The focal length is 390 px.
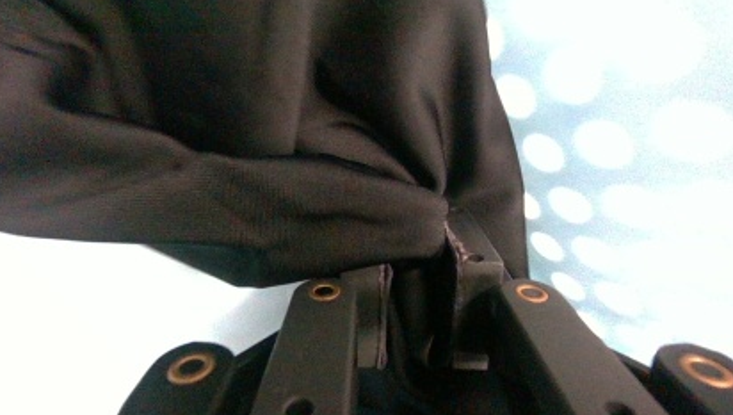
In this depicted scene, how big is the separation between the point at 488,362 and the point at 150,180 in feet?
0.270

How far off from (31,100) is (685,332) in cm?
25.7

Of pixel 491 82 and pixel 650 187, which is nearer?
pixel 491 82

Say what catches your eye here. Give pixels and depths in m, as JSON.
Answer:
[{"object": "perforated basket wall", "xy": [616, 127], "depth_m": 0.157}, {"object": "black cloth", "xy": [260, 154], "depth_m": 0.094}]

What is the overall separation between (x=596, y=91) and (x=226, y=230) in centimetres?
15.0

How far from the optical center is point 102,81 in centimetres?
9.0

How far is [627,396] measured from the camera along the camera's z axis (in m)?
0.050

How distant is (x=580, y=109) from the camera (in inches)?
5.98

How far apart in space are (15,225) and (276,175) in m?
0.054

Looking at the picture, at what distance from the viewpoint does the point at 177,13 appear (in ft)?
0.292

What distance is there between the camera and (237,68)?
91 millimetres

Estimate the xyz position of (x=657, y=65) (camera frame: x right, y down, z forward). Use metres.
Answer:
(0.123, -0.060, 0.160)

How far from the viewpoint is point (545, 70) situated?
5.74 inches

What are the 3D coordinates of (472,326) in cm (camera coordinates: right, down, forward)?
(2.2, 2.5, 8.0)

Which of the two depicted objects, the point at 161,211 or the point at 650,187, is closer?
the point at 161,211

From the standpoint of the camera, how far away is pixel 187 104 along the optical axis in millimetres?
95

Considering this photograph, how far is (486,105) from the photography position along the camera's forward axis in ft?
0.387

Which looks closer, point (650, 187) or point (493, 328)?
point (493, 328)
